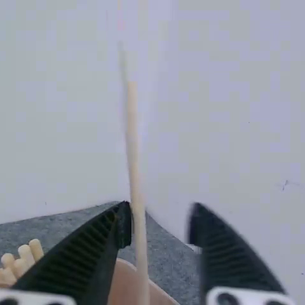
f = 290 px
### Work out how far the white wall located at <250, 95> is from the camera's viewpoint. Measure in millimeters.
408 mm

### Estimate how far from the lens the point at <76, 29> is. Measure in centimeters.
43.5 cm

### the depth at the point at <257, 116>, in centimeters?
40.4 cm

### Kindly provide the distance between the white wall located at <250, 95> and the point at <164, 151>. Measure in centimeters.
19.0 cm

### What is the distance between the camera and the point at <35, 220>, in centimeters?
49.9 cm

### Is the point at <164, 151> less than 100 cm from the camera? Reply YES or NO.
YES

